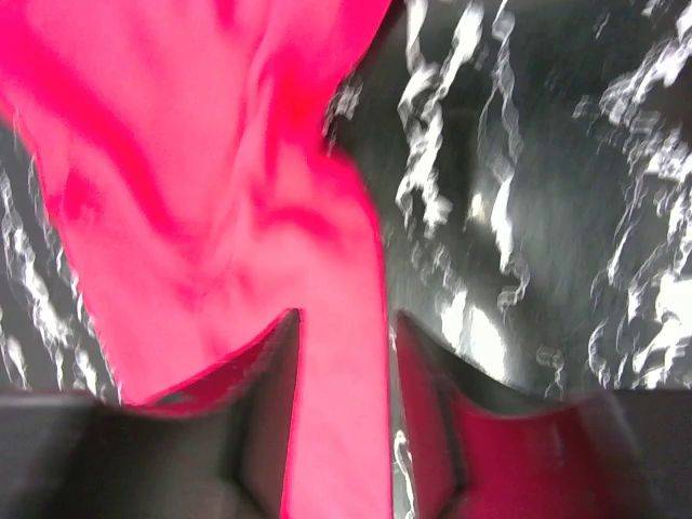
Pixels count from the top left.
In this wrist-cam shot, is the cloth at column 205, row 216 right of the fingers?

No

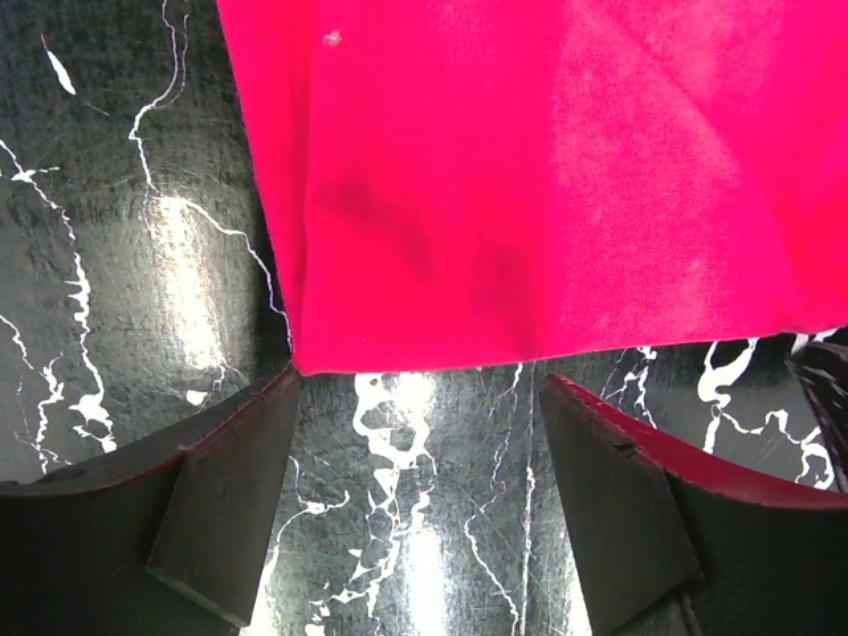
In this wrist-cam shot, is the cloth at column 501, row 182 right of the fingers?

Yes

